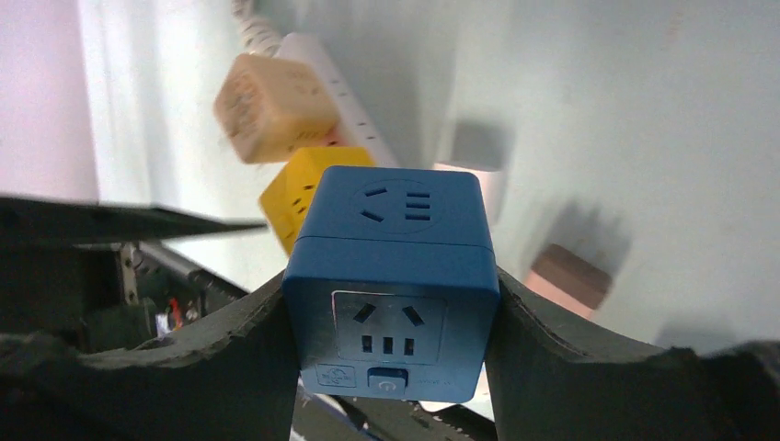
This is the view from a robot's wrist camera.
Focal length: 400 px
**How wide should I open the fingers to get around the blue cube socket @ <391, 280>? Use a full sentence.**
The width across the blue cube socket @ <391, 280> works out to 5.7 centimeters.

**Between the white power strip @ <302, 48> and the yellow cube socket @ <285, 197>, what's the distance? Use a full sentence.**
The estimated distance from the yellow cube socket @ <285, 197> to the white power strip @ <302, 48> is 13.1 centimeters.

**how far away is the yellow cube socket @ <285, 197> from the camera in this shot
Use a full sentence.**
The range from the camera to the yellow cube socket @ <285, 197> is 24.9 centimeters.

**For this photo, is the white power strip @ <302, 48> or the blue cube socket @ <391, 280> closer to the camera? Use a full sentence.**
Measured from the camera, the closer of the white power strip @ <302, 48> and the blue cube socket @ <391, 280> is the blue cube socket.

